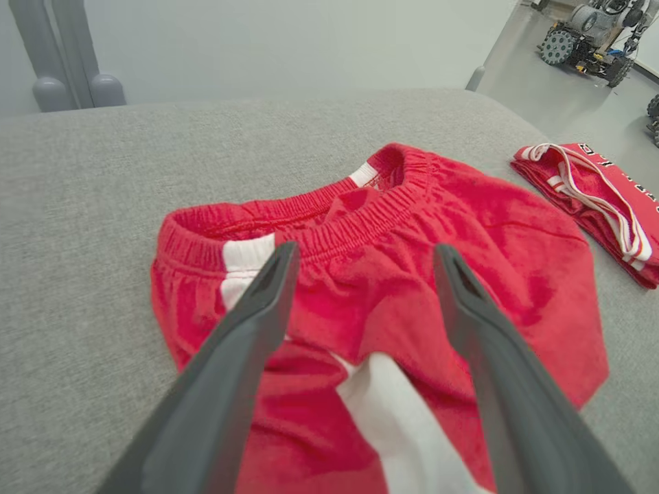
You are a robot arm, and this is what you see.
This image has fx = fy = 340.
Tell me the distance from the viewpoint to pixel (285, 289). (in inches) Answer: 3.5 in
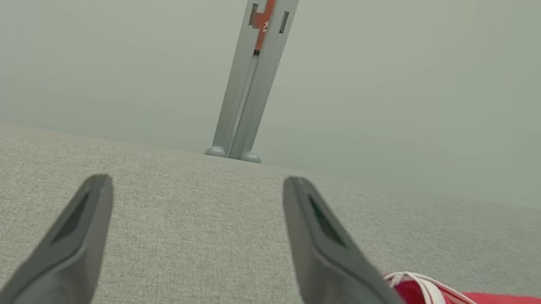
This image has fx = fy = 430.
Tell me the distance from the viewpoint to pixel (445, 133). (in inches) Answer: 35.1 in
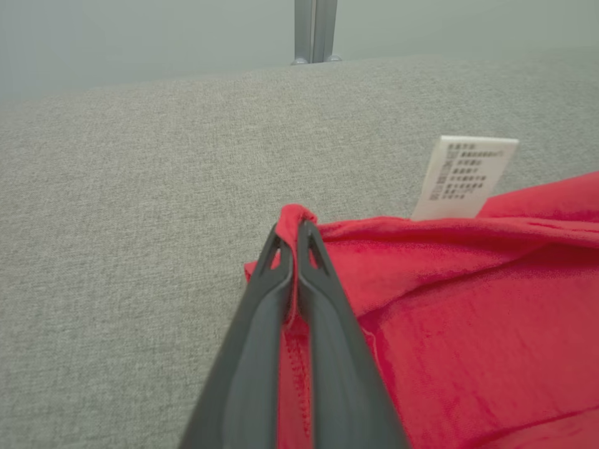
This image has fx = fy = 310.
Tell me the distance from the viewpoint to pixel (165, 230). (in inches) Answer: 6.3 in
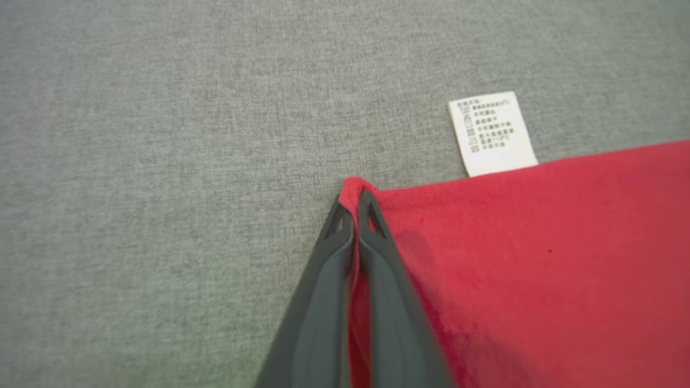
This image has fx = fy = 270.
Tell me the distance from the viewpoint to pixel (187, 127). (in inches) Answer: 3.9 in
